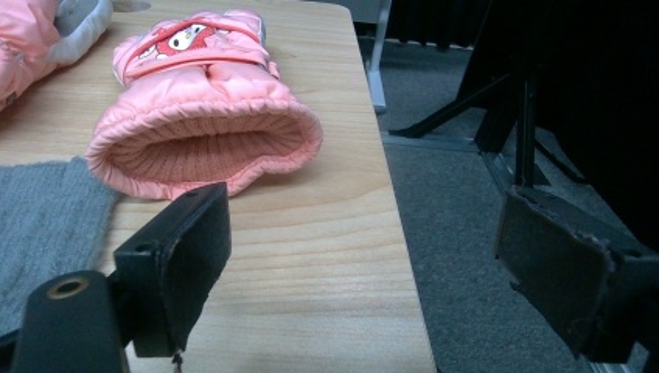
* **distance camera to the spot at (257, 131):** 16 centimeters.
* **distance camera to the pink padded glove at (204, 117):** 13 centimeters.
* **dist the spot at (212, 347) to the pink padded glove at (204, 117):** 9 centimeters.
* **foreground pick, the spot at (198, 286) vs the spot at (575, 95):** The spot at (198, 286).
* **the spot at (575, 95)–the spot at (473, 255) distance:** 59 centimeters.
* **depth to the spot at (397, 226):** 17 centimeters.
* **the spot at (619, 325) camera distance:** 6 centimeters.
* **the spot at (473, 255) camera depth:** 93 centimeters.
